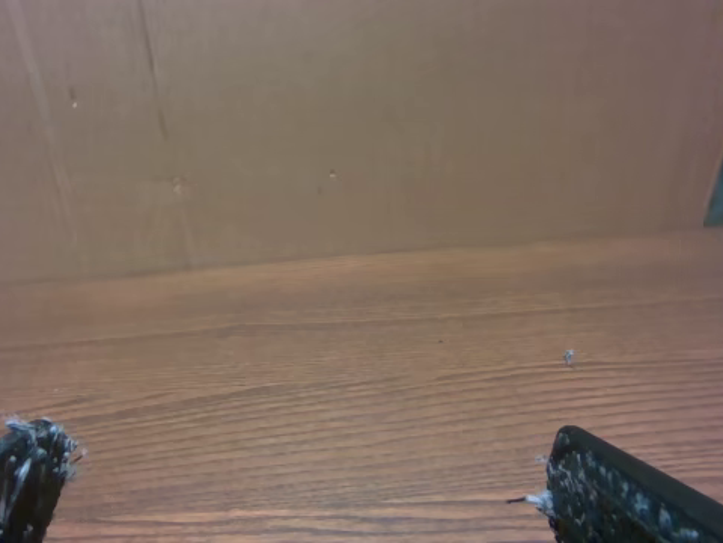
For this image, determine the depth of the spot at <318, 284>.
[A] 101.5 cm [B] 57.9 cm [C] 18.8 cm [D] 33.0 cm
[B] 57.9 cm
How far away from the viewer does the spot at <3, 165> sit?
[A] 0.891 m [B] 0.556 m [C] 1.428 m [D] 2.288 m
[B] 0.556 m
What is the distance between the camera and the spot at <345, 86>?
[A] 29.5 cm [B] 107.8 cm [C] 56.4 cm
[C] 56.4 cm
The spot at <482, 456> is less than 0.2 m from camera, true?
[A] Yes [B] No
[B] No
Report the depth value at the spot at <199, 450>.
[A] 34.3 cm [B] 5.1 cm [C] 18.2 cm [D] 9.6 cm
[A] 34.3 cm
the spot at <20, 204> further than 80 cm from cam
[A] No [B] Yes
[A] No
